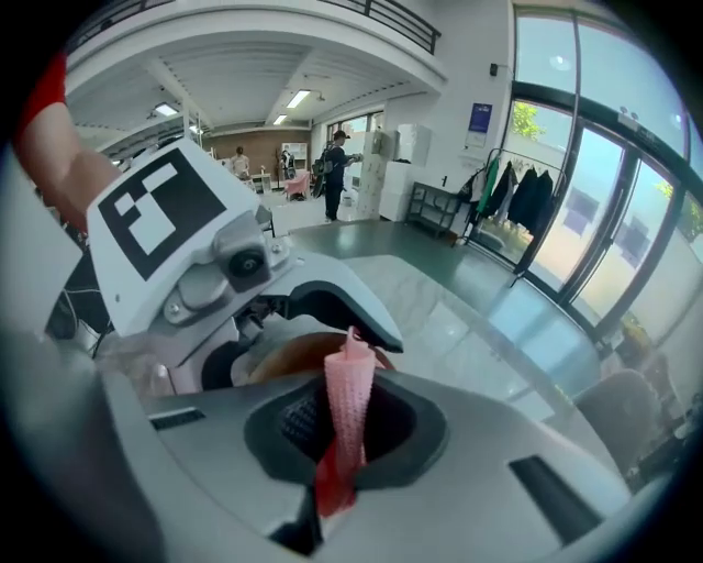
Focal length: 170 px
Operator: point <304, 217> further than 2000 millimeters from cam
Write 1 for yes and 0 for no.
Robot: 1
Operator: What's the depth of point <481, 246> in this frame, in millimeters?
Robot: 2252 millimeters.
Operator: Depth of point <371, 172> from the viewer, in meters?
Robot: 2.890 meters.
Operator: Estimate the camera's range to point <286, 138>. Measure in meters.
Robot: 4.302 meters.
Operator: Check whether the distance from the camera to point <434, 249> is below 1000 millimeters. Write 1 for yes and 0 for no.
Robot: 0
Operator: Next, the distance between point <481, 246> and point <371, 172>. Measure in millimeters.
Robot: 2429 millimeters.
